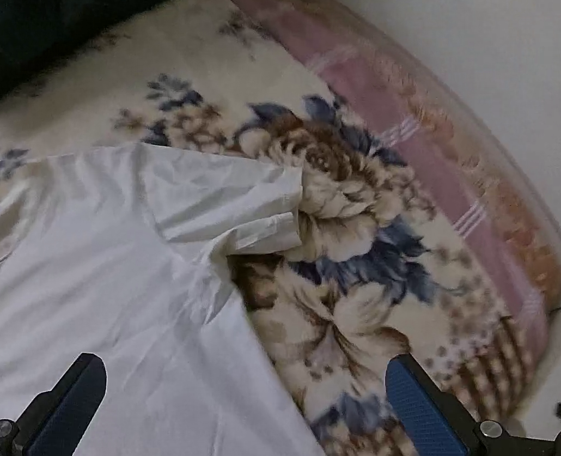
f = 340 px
viewer distance to the spot at pixel (240, 372) (inches): 12.6
viewer distance to the spot at pixel (147, 67) (inches): 18.5
viewer distance to the spot at pixel (24, 131) (inches): 15.8
viewer distance to the spot at pixel (244, 224) (inches): 15.1
viewer distance to the spot at pixel (401, 276) (inches): 15.4
viewer distance to the spot at pixel (25, 143) (inches): 15.5
the spot at pixel (266, 360) distance from viewpoint (inches): 12.9
estimated 3D distance, the spot at pixel (244, 224) to the spot at pixel (24, 131) (inches): 15.7
